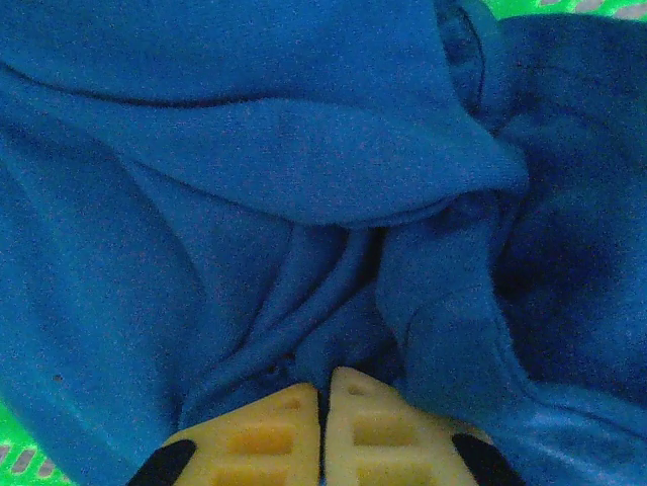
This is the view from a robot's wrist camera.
**Question:** depth of the royal-blue t-shirt at pixel (254, 182)
**Answer:** 8.1cm

**Question:** Please report the distance between the lens and the spot at (347, 24).
**Answer:** 7.8cm

**Question:** Report the depth value at the spot at (172, 107).
**Answer:** 7.9cm

**Question:** What's the range from the camera to the spot at (286, 52)?
**Answer:** 7.7cm

**Question:** what is distance of the spot at (303, 418) to the camera
**Answer:** 7.0cm

**Question:** What's the length of the vector from the royal-blue t-shirt at pixel (254, 182) to the spot at (286, 52)?
**Answer:** 2.6cm

**Question:** Range to the spot at (400, 93)?
**Answer:** 8.2cm

